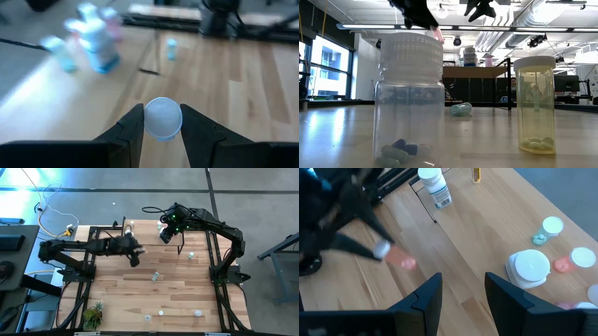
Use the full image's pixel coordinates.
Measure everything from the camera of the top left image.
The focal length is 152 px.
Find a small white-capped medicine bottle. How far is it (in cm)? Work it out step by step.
Pixel: (162, 118)
Edges: (163, 97), (163, 141)
Size in the image = 141 - 97 = 44 px
Actual size: about 2.8 cm
Distance = focal length * actual size / size in the image = 152 * 2.8 / 44 = 9.7 cm
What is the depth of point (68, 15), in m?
2.50
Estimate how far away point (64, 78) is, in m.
0.28
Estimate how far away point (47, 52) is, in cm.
191.8
